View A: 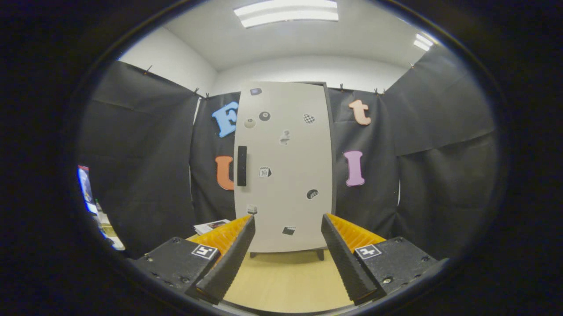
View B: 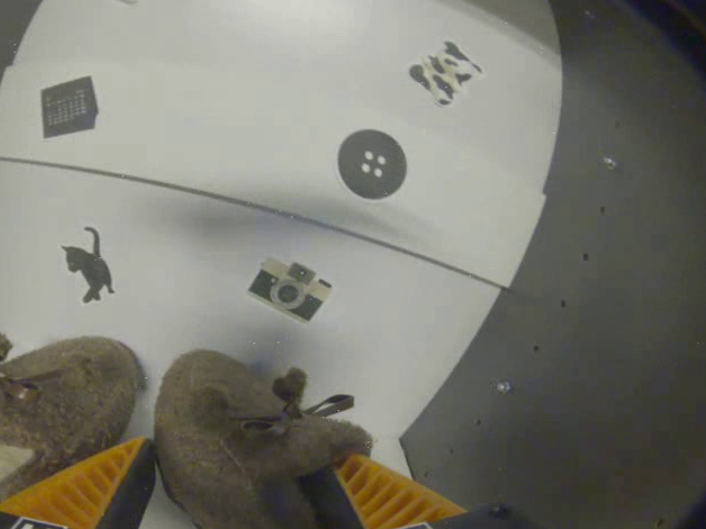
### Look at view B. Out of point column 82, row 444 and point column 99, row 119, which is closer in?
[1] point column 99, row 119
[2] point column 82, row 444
2

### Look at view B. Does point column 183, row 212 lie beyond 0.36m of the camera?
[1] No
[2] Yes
1

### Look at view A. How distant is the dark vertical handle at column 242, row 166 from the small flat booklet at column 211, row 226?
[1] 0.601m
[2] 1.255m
1

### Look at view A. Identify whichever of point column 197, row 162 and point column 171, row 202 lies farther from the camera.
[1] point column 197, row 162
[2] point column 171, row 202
1

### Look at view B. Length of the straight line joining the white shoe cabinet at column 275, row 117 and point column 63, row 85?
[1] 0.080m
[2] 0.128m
2

